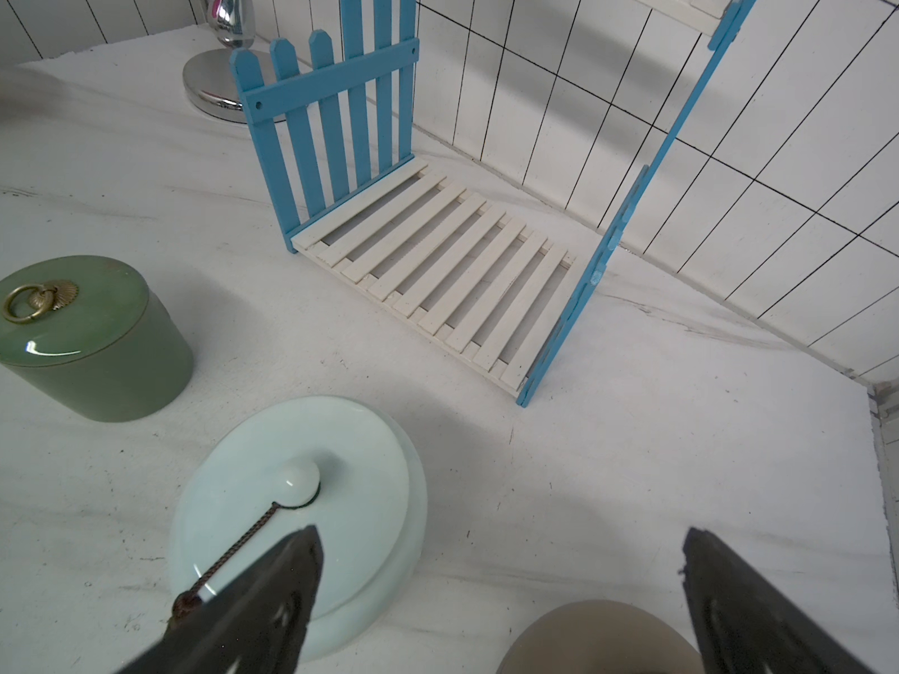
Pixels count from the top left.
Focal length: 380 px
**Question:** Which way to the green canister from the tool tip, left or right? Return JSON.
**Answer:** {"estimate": "left"}

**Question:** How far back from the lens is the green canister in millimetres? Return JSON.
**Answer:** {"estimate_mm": 226}

